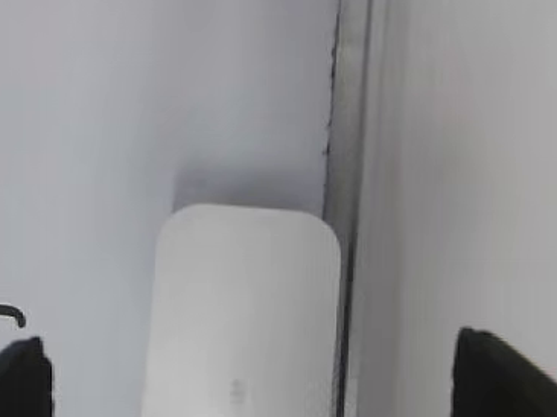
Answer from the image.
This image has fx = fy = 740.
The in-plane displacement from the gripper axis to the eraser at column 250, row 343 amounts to 0.2cm to the right and 7.2cm down.
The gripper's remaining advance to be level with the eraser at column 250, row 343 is 12.3cm.
